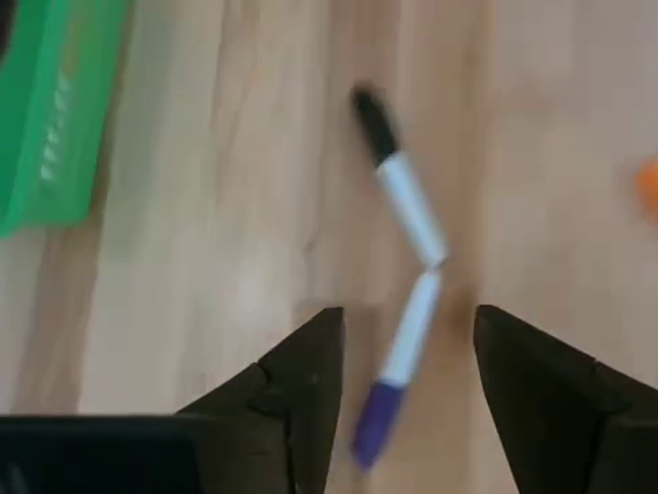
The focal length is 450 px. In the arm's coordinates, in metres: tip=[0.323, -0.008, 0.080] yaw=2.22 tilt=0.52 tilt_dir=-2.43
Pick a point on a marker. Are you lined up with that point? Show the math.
Marker: at (405, 356)
Going straight down, the gripper lands at: (404, 327)
Offset right in the picture ≈ 0.000 m
Offset up in the picture ≈ -0.013 m
Picture right, in the arm's axes = (cos(yaw), sin(yaw)) = (cos(2.22), sin(2.22)) = (-0.605, 0.797)
Picture up, in the arm's axes = (-sin(yaw), cos(yaw)) = (-0.797, -0.605)
Move = offset right × picture right + offset up × picture up = 0.000 × (-0.605, 0.797) + (-0.013) × (-0.797, -0.605) = (0.010, 0.008) m
Target = tip + move = (0.323, -0.008) + (0.010, 0.008) = (0.333, 0.000) m
Distance to move = √(0.010² + 0.008²) = 0.013 m
Lined up (within 0.02 m)? 0.013 < 0.02, so yes
